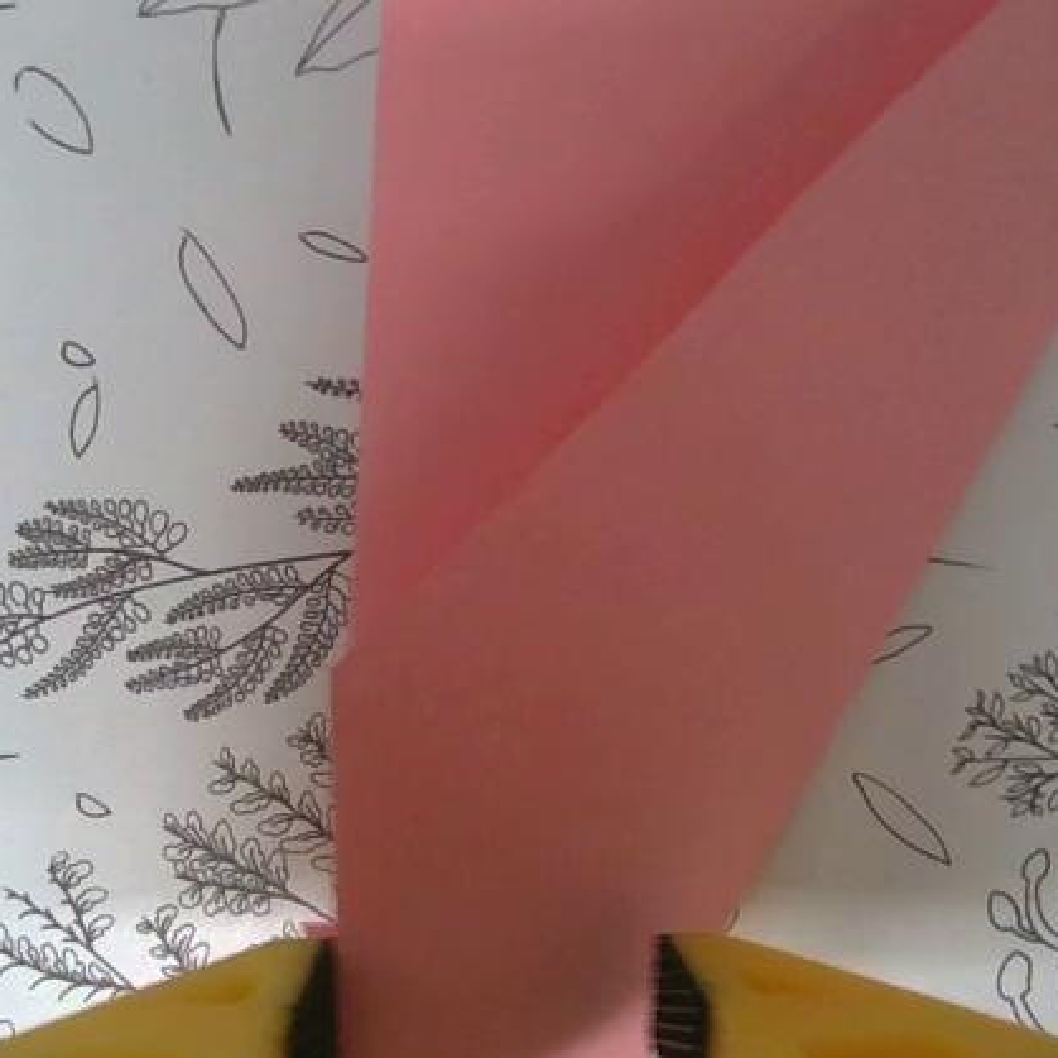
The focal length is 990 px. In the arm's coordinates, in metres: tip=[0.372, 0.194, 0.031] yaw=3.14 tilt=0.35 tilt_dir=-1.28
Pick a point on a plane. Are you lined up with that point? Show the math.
Plane: at (683, 506)
Going straight down, the gripper lands at: (506, 943)
Gap right in the picture ≈ 0.018 m
Gap up in the picture ≈ 0.044 m
Picture right, in the arm's axes = (cos(yaw), sin(yaw)) = (cos(3.14), sin(3.14)) = (-1.000, 0.002)
Picture up, in the arm's axes = (-sin(yaw), cos(yaw)) = (-0.002, -1.000)
Move = gap right × picture right + gap up × picture up = 0.018 × (-1.000, 0.002) + 0.044 × (-0.002, -1.000) = (-0.018, -0.044) m
New position = tip + move = (0.372, 0.194) + (-0.018, -0.044) = (0.354, 0.150) m
Distance to move = √((-0.018)² + (-0.044)²) = 0.048 m
Lined up (within 0.02 m)? 0.048 ≥ 0.02, so no
